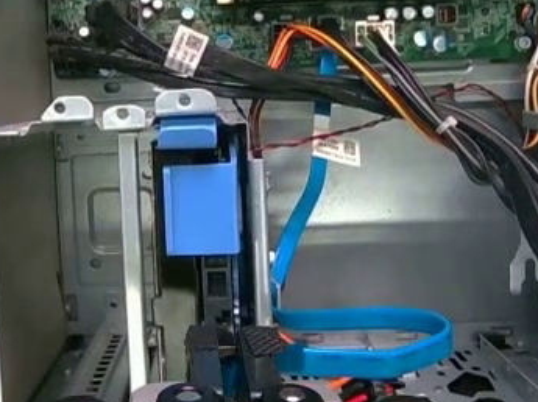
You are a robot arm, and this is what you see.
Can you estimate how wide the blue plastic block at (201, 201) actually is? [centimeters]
2.1 centimetres
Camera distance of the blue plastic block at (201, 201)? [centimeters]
17.8 centimetres
